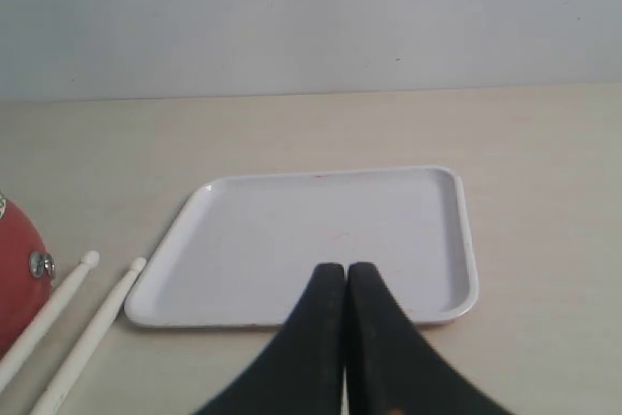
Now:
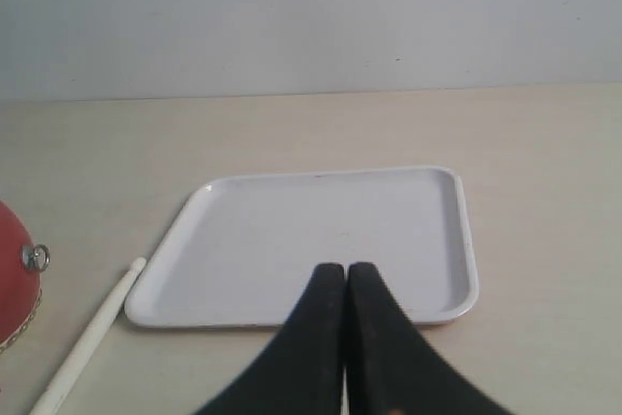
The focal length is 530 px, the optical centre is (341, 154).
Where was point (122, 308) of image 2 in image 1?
[122, 308]
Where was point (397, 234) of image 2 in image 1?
[397, 234]
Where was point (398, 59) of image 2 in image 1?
[397, 60]
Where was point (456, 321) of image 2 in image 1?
[456, 321]
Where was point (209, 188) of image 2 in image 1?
[209, 188]
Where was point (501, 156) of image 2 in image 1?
[501, 157]
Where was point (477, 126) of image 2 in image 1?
[476, 126]
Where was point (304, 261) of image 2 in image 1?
[305, 261]
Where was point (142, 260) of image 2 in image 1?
[142, 260]
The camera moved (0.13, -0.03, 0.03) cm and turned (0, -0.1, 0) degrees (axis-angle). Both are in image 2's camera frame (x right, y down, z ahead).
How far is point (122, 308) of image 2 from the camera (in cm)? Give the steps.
In image 1: (122, 308)
Lens distortion: small
Without the rotation = (122, 308) rotated by (0, 0.1, 0) degrees = (123, 308)
Disparity in x = 123 - 122 = 1 px, too small to triangulate
Depth by eye ≈ 41.4 cm
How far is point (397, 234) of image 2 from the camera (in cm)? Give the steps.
In image 1: (397, 234)
Lens distortion: small
Without the rotation = (397, 234) rotated by (0, 0.1, 0) degrees = (398, 234)
Disparity in x = 398 - 397 = 1 px, too small to triangulate
Depth by eye ≈ 44.1 cm
